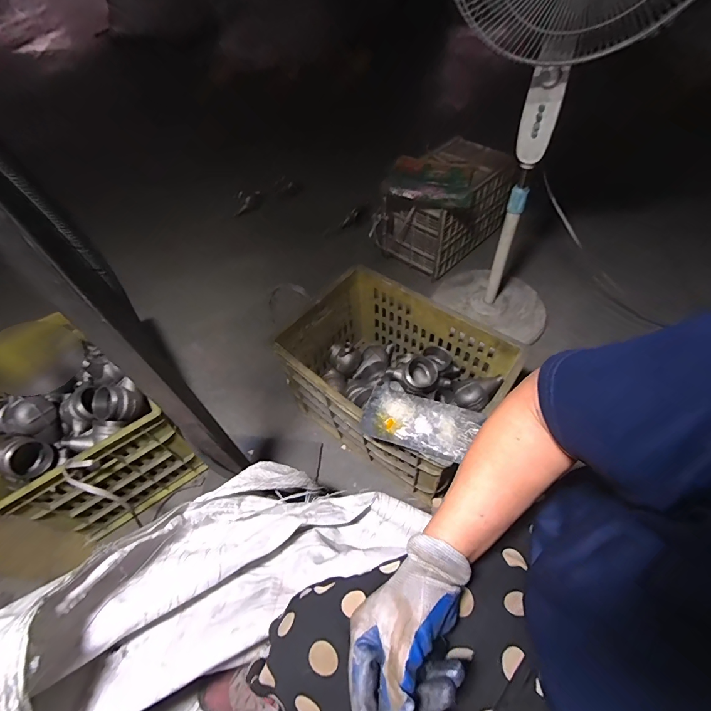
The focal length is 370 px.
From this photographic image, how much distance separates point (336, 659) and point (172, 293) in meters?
1.467

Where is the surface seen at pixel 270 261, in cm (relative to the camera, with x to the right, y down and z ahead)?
(-43.2, -47.7, 190.3)

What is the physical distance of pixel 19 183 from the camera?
28.8 cm

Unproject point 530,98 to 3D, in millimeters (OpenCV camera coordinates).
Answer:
(371, -547, 795)

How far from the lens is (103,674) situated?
0.526 m

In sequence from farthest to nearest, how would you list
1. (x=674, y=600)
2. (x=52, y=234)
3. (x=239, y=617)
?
(x=239, y=617) → (x=52, y=234) → (x=674, y=600)

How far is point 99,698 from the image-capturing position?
19.85 inches

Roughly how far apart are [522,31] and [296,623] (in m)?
0.905

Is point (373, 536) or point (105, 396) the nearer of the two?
point (373, 536)

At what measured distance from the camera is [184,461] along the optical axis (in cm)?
96.6

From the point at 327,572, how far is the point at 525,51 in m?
0.960

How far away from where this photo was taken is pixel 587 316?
1.245 m

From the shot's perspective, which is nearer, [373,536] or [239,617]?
[239,617]

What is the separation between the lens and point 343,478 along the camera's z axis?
0.994 meters

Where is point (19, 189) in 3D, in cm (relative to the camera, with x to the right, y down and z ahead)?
(-26.2, -12.9, 29.2)

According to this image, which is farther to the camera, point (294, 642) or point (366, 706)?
point (294, 642)

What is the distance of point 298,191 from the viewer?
1978 mm

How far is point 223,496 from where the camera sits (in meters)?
0.655

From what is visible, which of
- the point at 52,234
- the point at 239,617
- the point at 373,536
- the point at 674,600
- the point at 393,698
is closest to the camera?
the point at 674,600

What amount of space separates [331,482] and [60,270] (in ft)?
2.602

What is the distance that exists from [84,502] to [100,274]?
2.393 feet

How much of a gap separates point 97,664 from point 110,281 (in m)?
0.537

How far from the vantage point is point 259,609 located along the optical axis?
0.561 m
